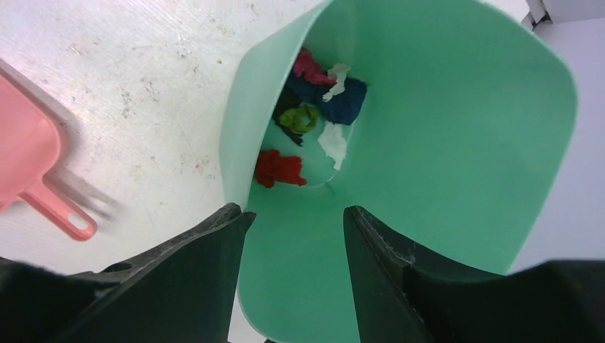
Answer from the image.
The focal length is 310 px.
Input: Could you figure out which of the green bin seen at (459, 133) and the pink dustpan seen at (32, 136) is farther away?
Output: pink dustpan
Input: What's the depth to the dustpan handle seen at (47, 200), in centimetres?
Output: 32.3
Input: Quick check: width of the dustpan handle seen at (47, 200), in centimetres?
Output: 2.8
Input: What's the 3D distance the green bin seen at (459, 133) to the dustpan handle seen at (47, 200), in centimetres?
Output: 41.6
